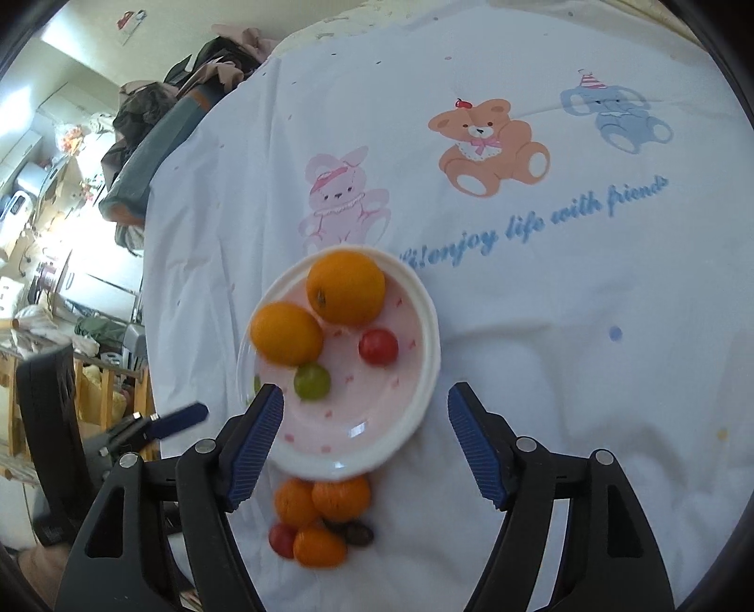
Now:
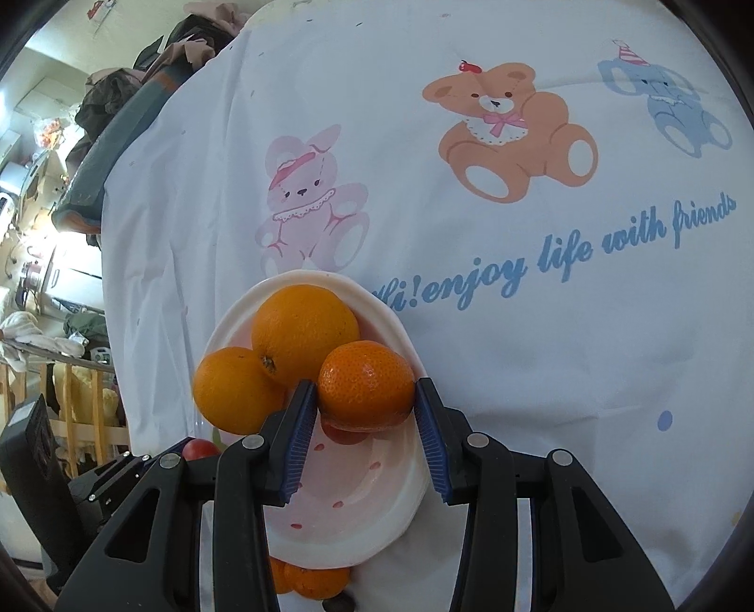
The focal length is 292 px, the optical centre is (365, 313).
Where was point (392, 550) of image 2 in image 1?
[409, 459]
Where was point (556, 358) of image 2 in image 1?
[521, 291]
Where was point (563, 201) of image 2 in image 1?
[523, 194]
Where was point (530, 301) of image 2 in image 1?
[501, 257]
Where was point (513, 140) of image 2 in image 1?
[491, 157]
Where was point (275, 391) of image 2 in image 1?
[318, 331]
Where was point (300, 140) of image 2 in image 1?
[334, 158]
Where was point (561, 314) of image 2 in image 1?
[523, 263]
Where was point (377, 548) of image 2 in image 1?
[398, 443]
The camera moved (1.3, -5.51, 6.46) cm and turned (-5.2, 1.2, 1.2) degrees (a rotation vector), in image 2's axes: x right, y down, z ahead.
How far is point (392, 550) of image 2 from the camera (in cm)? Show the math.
In image 1: (409, 459)
Lens distortion: too large to triangulate
Estimated depth ≈ 12.9 cm
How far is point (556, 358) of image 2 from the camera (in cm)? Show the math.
In image 1: (521, 291)
Lens distortion: too large to triangulate
Estimated depth ≈ 11.5 cm
